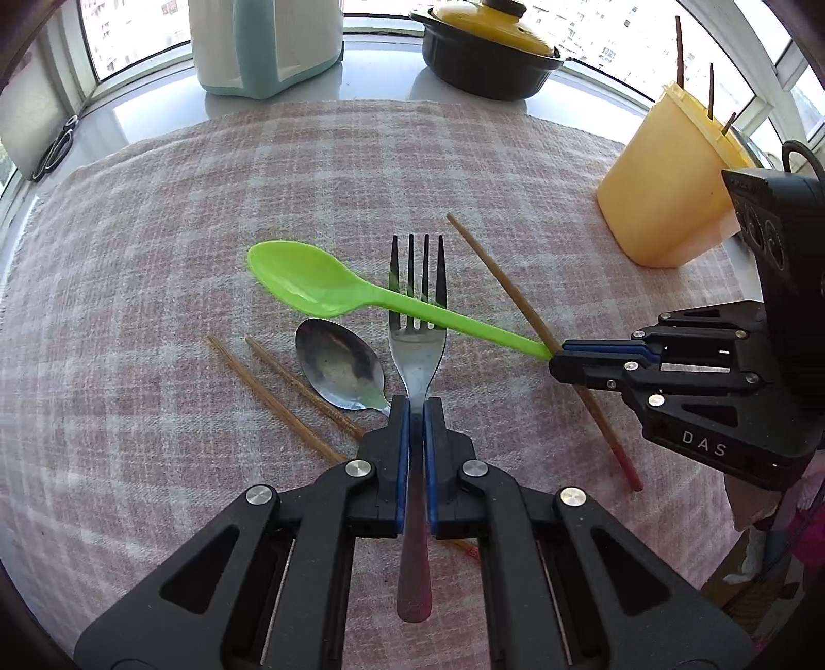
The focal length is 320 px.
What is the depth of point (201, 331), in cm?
14.7
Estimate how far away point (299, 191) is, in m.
0.188
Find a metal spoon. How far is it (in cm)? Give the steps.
Location: (339, 364)
Edge pixels: (320, 394), (368, 346)
Apparent size = √((368 - 320)² + (394 - 346)²) = 68 px
Physical size ≈ 3.4 cm
Depth = focal length · physical size / apparent size = 320 · 3.4 / 68 = 16.0 cm
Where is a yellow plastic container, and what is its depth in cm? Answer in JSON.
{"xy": [665, 205], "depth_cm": 16.7}
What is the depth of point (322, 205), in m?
0.187
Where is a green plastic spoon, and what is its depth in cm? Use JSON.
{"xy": [302, 275], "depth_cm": 11.8}
